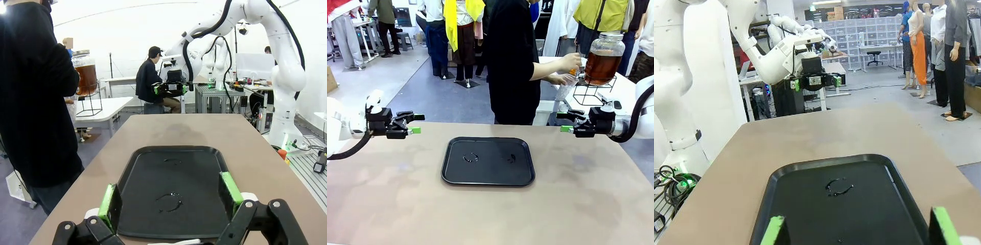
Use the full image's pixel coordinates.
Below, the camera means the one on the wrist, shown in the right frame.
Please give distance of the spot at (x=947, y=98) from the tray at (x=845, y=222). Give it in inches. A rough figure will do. Roughly 144in.
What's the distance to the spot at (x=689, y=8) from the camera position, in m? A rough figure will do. Estimated at 1.66m.
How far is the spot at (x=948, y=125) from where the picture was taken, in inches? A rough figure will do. That's 116in.
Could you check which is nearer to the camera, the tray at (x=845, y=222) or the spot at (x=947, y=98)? The closer one is the tray at (x=845, y=222).
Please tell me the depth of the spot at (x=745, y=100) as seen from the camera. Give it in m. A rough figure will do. 3.13m or so.
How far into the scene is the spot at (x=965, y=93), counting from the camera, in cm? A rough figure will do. I'd say 350cm.
